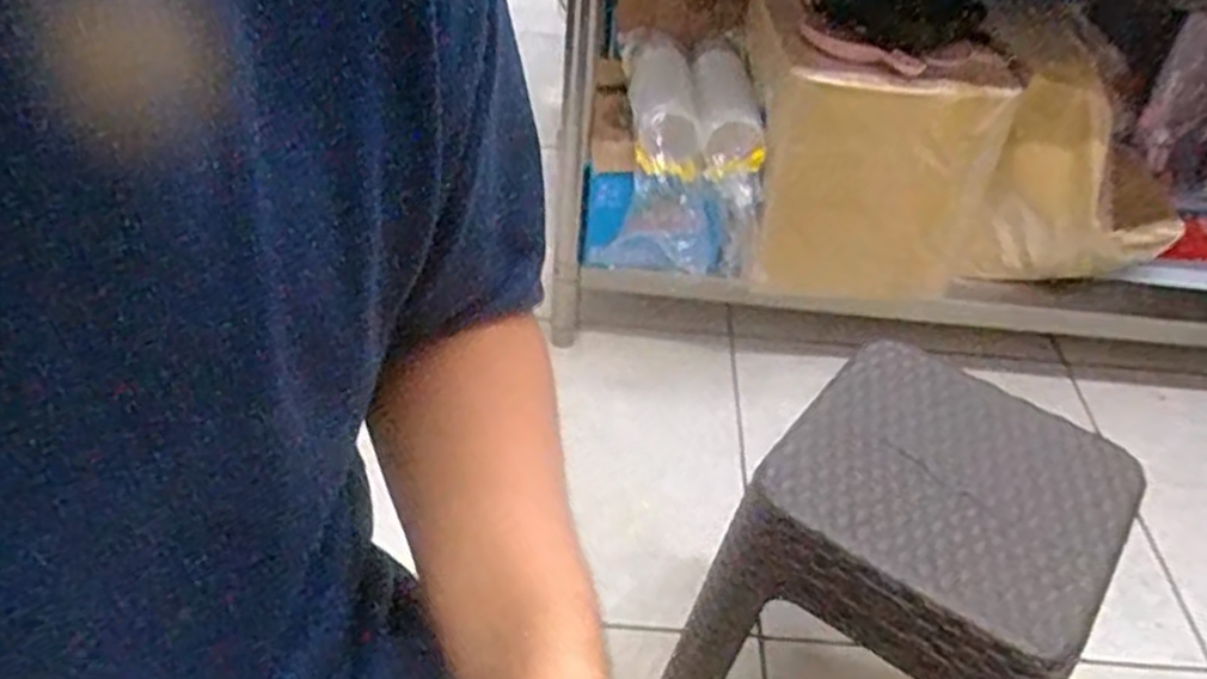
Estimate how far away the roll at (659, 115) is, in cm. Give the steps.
Edge pixels: (653, 33), (672, 175)
True span: about 22.3 cm
Span in the image = sqrt((672 - 653)^2 + (175 - 33)^2) = 143 px
Focal length: about 950 px
Depth = focal length * true span / span in the image = 950 * 22.3 / 143 = 148.1 cm
